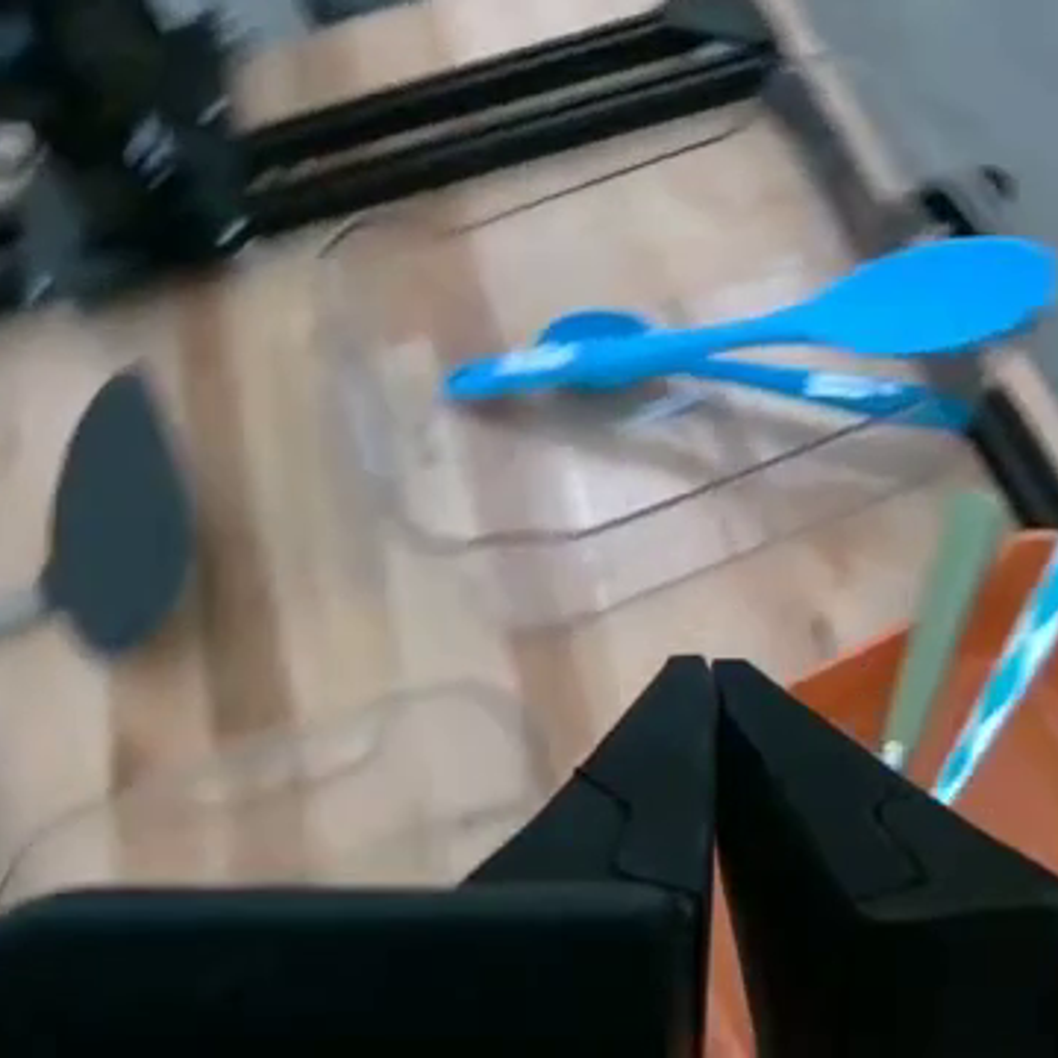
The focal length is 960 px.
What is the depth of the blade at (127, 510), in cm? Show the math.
Physical size ~ 11.3 cm
Endpoints: (103, 650), (148, 390)
Size in the image = sqrt((148 - 103)**2 + (650 - 390)**2) = 264 px
Depth = focal length * physical size / size in the image = 960 * 11.3 / 264 = 41.1 cm
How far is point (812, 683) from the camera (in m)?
0.347
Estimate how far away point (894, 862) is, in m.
0.061
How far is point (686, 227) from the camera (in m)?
0.515
